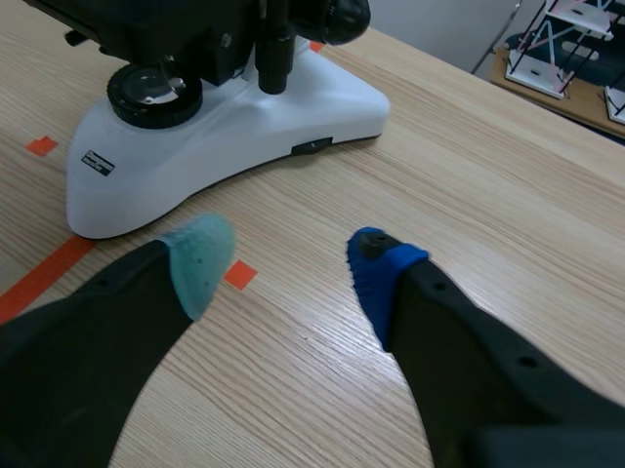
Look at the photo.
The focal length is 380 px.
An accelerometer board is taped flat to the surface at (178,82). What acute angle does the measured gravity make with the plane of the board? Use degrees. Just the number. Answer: 85
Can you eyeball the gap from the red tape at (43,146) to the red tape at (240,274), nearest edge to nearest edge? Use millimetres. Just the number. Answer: 194
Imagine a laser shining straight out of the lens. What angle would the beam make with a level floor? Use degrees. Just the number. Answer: 58
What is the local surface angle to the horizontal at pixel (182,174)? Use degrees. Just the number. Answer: 86
